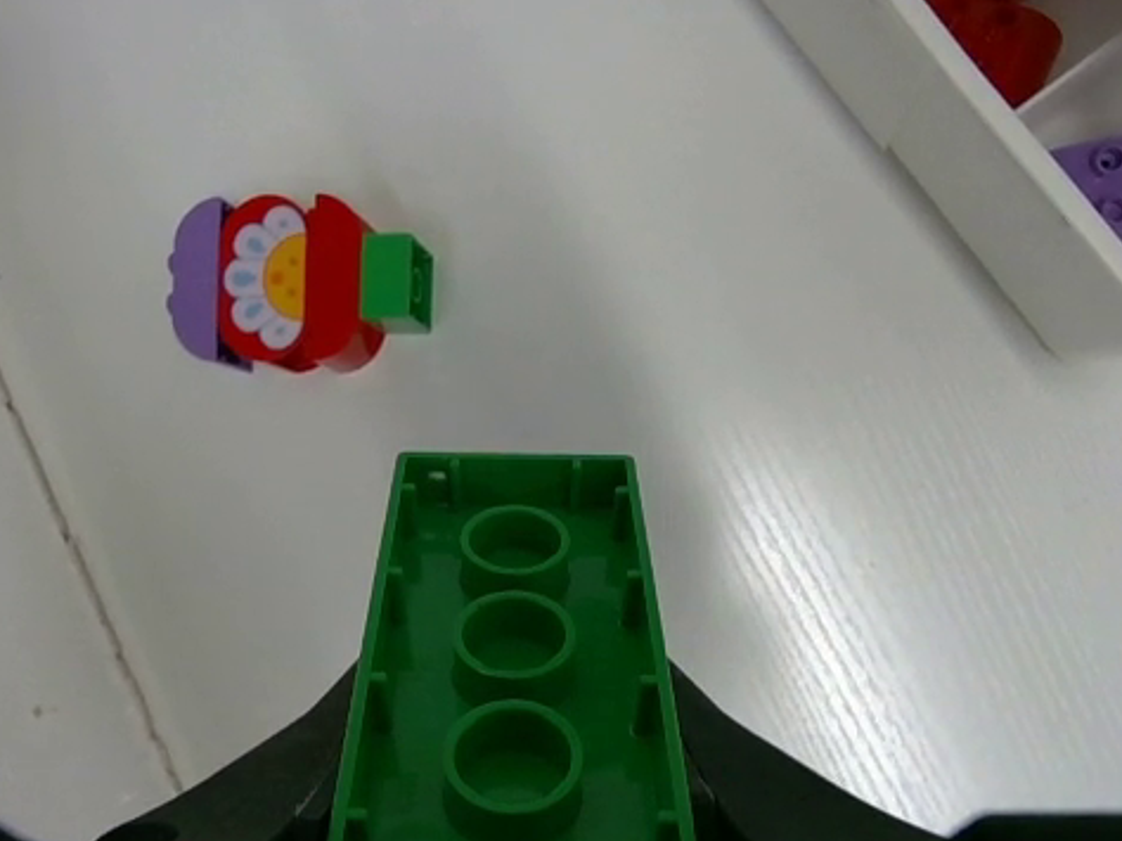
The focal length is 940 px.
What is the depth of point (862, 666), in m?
0.345
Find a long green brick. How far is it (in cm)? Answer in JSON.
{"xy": [514, 553], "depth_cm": 12.0}
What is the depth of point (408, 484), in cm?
12.4
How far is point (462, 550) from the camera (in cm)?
11.3
